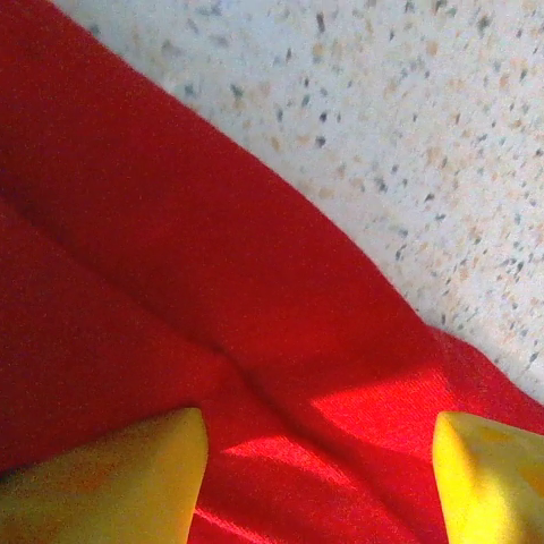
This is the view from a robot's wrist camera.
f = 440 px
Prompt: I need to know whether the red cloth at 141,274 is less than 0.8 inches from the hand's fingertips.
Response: No

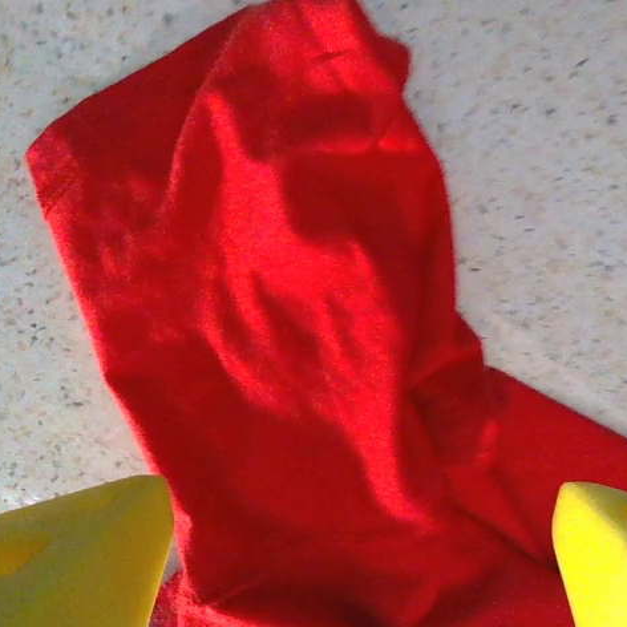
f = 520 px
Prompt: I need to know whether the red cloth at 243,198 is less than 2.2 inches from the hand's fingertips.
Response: No

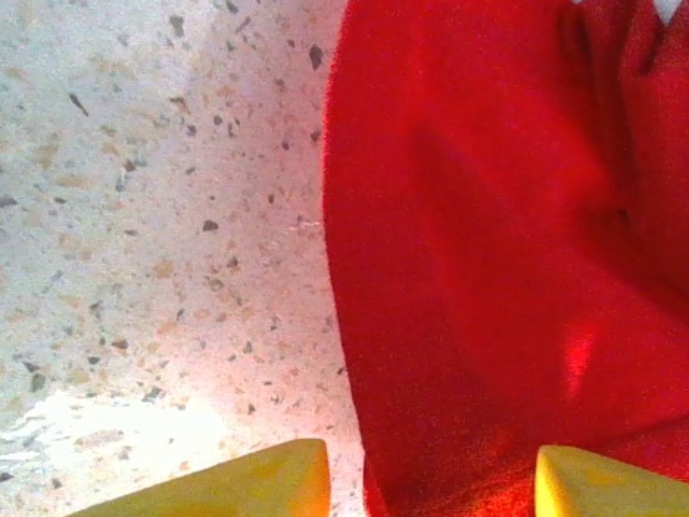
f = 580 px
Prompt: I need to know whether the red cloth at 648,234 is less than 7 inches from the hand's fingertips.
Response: Yes

